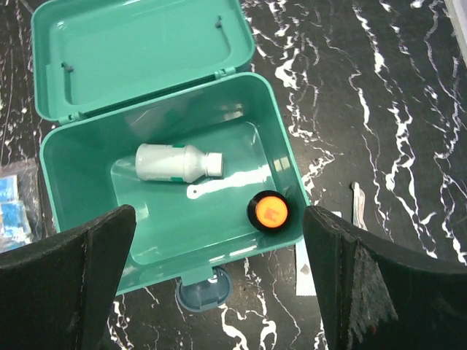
Would the white-capped bottle located at <184, 163> remain out ahead of the end effector after it moves 3 in forward?
Options: No | Yes
Yes
Would the orange cap located at <271, 208> remain out ahead of the end effector after it moves 4 in forward?
Options: No | Yes
No
How far apart sideways are the gripper tips and the white-capped bottle located at <184, 163>, and in what direction?
Options: 1.8 in right | 1.8 in left
1.8 in left
